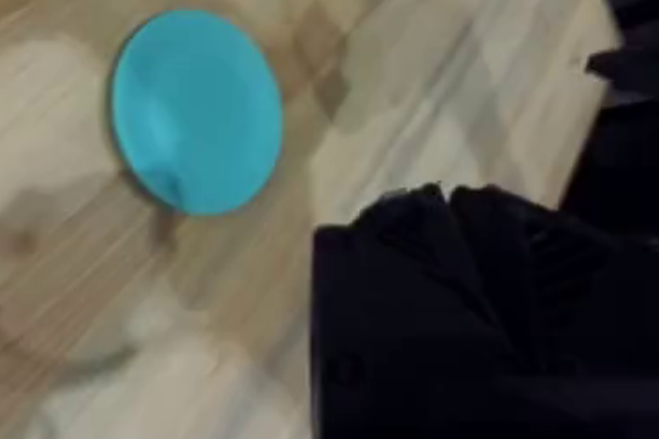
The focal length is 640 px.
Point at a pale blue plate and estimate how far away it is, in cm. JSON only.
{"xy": [193, 101], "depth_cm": 36.1}
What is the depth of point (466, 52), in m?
0.584
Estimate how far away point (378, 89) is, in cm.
48.8
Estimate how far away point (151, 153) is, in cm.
33.7
